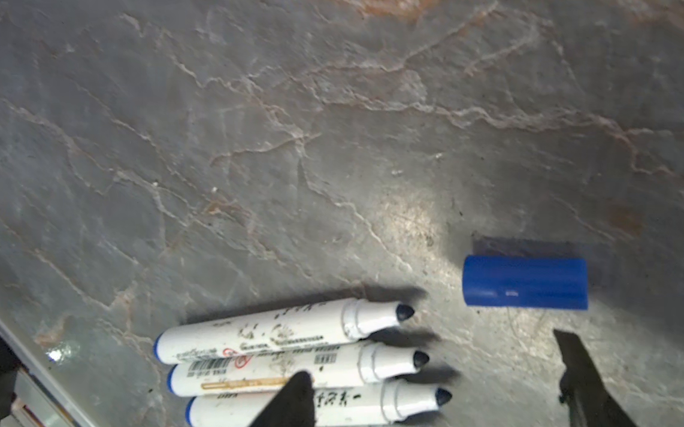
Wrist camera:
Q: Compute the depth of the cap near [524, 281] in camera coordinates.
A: 4.1 in
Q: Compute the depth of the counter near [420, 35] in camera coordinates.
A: 4.4 in
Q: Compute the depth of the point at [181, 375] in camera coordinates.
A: 7.9 in
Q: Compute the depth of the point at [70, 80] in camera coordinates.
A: 8.2 in
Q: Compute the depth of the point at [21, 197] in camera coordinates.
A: 10.2 in
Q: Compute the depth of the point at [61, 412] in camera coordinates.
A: 11.8 in
